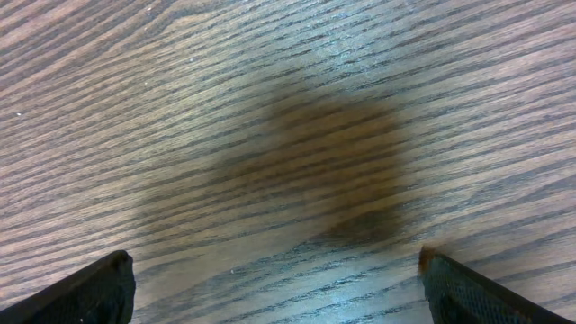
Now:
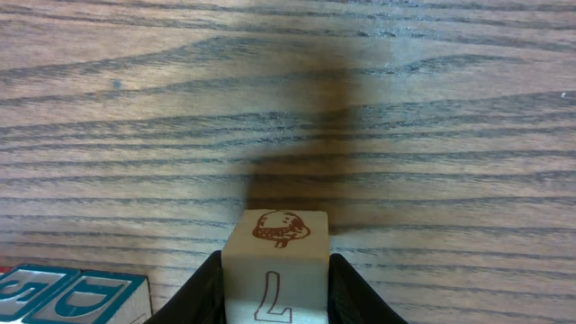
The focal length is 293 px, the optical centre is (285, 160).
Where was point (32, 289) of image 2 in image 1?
out of view
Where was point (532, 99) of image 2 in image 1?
[214, 280]
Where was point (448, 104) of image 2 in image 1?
[163, 301]
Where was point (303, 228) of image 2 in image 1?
out of view
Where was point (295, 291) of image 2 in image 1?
out of view
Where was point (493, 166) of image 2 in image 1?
out of view
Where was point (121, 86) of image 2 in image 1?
out of view
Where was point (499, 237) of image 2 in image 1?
out of view
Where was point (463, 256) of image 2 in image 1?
out of view
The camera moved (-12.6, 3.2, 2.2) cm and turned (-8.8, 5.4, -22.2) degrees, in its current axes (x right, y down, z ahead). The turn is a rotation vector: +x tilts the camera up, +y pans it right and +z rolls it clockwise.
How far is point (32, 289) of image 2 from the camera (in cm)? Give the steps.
Match in image 1: out of view, so can't triangulate
Depth ~ 11.4 cm
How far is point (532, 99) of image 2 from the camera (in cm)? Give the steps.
Match in image 1: (214, 280)
Lens distortion: small
Without the rotation = (214, 280) rotated by (8.8, -5.4, 22.2) degrees = (156, 194)
Shift in x = 156 - 532 = -376 px
Pixels from centre = 156 - 285 = -129 px
Depth = (focal length * move right - pixels from centre * move ahead) / shift = (293 * (-12.6) - (-129) * 2.2) / (-376) = (-3691.8 - (-283.8)) / (-376) = -3408 / (-376) = 9.1 cm
